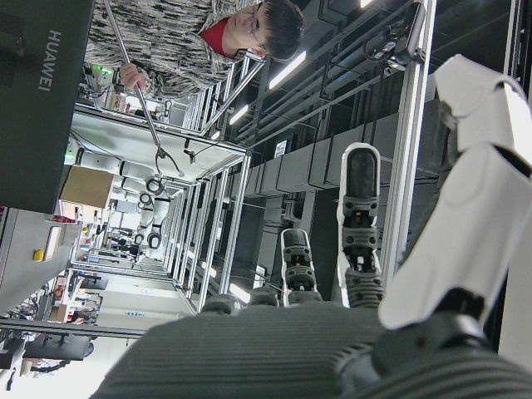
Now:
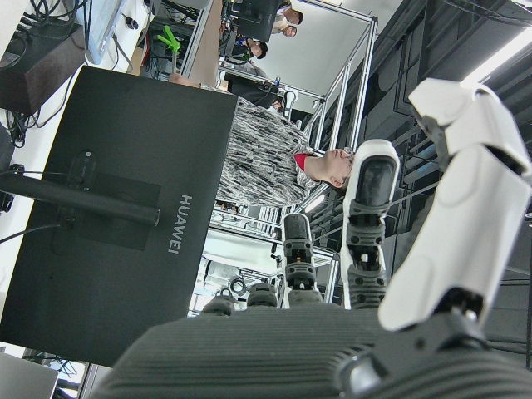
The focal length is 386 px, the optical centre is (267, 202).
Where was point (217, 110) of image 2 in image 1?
out of view
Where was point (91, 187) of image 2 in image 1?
out of view
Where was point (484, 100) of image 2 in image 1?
moved
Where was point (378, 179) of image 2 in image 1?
moved
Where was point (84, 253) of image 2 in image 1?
out of view
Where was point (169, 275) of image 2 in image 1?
[41, 113]
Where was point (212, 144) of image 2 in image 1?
out of view
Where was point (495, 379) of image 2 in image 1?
on the gripper
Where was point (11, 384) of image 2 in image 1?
out of view
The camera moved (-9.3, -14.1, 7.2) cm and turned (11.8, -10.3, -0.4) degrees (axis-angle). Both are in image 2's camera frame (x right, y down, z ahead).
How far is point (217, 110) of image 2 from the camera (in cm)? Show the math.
Match in image 1: out of view, so can't triangulate
Depth ≈ 74.5 cm
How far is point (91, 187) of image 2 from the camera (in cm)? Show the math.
Match in image 1: out of view, so can't triangulate
Depth ≈ 70.1 cm
